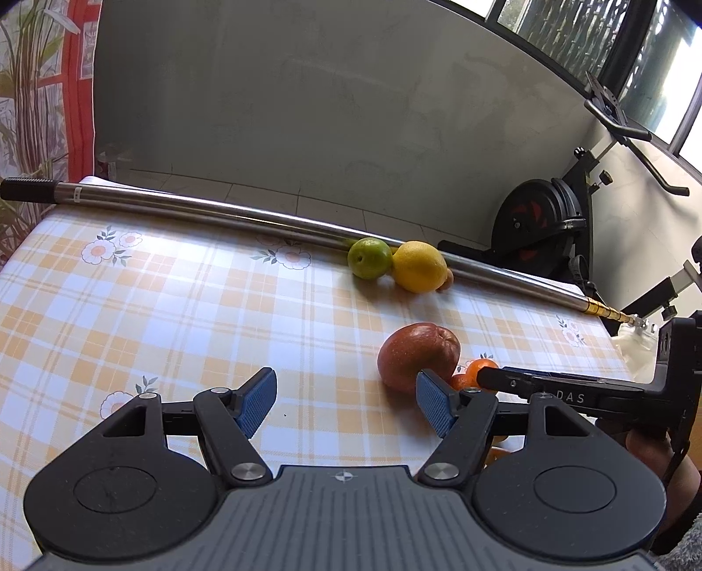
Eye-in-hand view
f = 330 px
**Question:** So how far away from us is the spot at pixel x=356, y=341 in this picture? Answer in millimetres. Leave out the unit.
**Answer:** 298

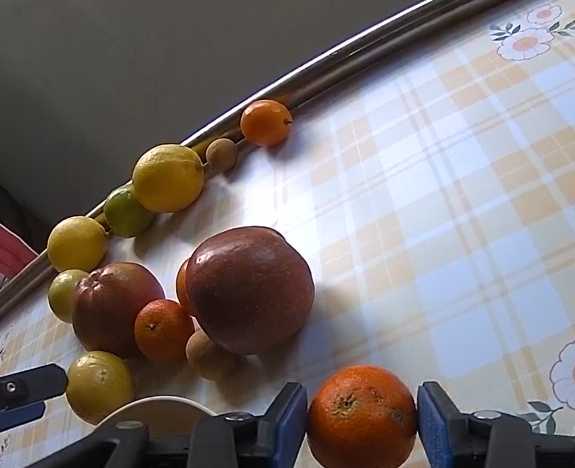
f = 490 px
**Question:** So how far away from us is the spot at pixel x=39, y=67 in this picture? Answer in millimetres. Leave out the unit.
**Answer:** 1368

